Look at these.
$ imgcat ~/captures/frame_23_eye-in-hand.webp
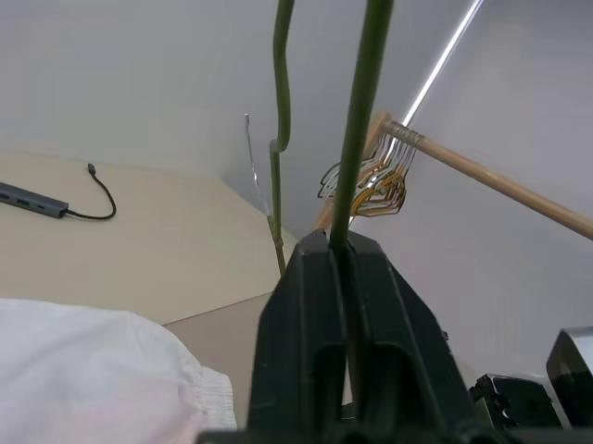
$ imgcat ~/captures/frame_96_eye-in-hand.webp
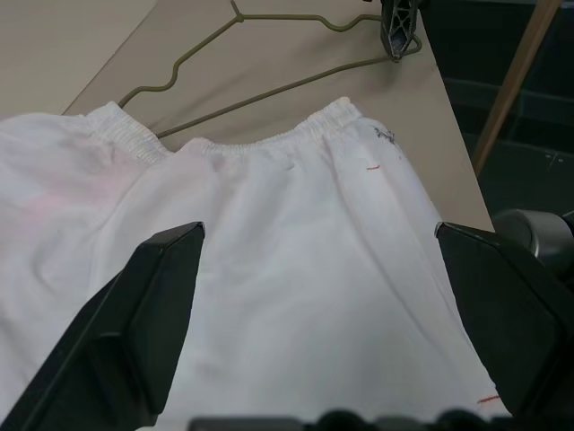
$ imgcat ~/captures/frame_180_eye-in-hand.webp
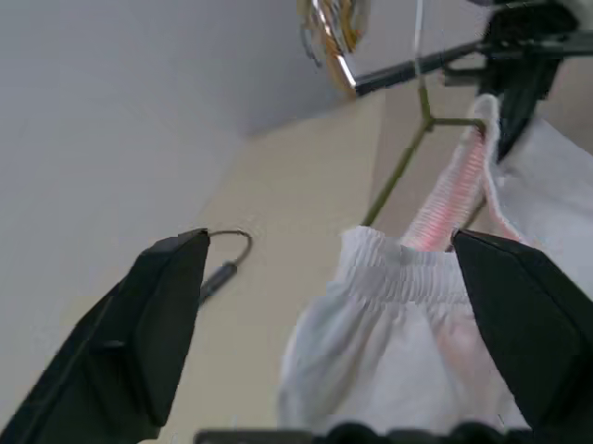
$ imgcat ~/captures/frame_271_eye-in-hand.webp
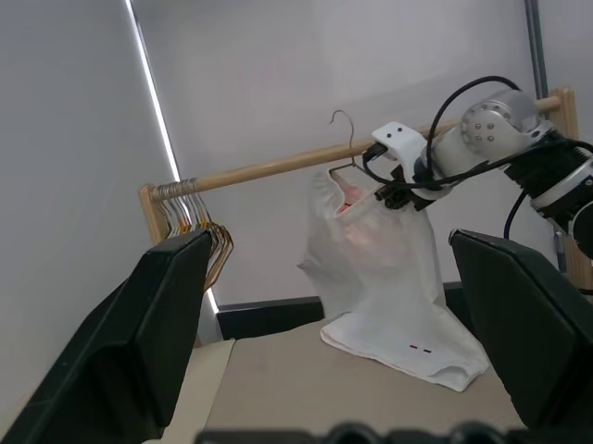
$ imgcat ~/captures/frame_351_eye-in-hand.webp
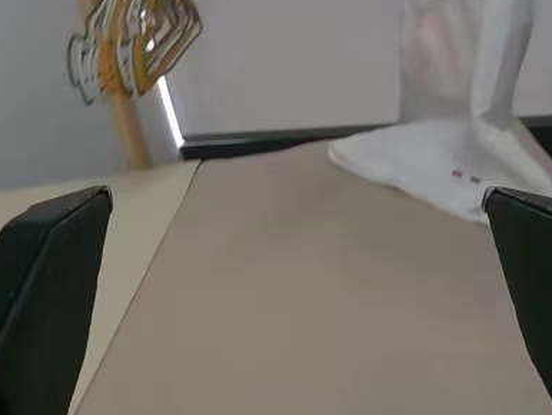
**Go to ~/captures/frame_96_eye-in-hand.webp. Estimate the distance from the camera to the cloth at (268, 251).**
0.217m

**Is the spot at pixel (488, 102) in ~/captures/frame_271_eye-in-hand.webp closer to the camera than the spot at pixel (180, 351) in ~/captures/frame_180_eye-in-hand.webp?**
no

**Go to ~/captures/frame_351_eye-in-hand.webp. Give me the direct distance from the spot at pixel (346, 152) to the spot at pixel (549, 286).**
0.589m

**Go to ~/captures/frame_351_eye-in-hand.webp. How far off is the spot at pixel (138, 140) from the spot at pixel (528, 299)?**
0.703m

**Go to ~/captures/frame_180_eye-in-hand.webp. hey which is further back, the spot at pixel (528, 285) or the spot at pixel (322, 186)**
the spot at pixel (322, 186)

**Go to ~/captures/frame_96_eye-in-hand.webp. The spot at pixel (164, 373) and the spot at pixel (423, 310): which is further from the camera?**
the spot at pixel (423, 310)

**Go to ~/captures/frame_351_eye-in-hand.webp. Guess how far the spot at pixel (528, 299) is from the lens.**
0.094m

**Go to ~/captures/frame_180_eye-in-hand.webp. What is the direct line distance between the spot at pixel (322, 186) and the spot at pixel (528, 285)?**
0.506m

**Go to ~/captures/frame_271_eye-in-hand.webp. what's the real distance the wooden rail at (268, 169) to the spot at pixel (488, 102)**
0.404m

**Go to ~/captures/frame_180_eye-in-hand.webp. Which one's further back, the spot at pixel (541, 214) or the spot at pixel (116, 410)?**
the spot at pixel (541, 214)

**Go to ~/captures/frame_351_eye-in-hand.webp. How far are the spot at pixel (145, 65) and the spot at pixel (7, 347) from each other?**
0.584m

